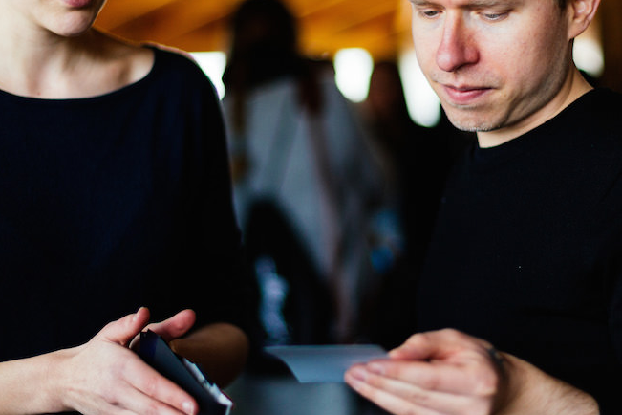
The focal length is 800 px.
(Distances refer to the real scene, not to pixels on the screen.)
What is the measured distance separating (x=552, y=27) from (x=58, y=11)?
0.66 m

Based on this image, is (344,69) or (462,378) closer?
(462,378)

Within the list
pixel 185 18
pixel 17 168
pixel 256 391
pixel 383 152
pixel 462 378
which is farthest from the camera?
pixel 185 18

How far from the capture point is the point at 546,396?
87 centimetres

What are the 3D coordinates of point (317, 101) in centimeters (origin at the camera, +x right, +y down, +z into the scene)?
(2, -31, 231)

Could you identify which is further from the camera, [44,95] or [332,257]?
[332,257]

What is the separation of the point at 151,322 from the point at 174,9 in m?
9.54

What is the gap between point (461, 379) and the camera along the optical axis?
31.2 inches

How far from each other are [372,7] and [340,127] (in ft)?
34.9

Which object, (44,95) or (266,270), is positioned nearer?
(44,95)

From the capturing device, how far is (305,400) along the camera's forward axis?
84.4 inches

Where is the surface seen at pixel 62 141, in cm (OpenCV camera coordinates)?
(-36, -10, 116)

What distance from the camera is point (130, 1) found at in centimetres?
947

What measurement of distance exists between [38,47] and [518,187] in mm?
711

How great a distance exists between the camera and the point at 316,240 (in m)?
2.30

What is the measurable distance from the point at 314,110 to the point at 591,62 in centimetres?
1083

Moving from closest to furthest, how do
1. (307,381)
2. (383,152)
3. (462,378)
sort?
(462,378), (307,381), (383,152)

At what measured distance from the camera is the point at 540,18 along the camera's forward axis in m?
0.98

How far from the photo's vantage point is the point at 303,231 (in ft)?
7.55

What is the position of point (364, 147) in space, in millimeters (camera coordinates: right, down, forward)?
(162, -181, 2412)

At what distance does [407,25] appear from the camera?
1304cm

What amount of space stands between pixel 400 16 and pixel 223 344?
12.3 metres

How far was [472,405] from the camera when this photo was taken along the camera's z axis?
80 cm
